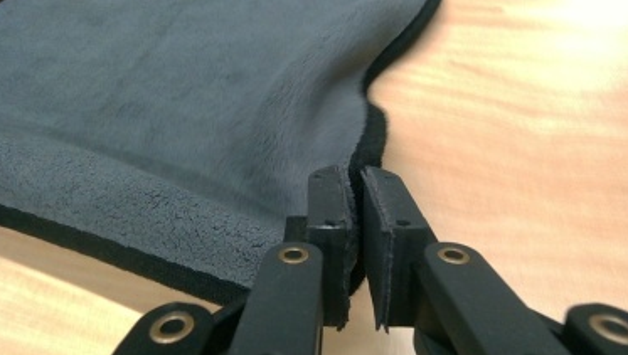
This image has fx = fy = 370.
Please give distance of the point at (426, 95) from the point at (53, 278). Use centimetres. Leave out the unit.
20.5
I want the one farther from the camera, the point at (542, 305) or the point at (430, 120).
point at (430, 120)
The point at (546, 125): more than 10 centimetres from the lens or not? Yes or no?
Yes.
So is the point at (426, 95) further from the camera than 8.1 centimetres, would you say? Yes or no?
Yes.
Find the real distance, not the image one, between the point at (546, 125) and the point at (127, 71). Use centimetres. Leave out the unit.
25.3
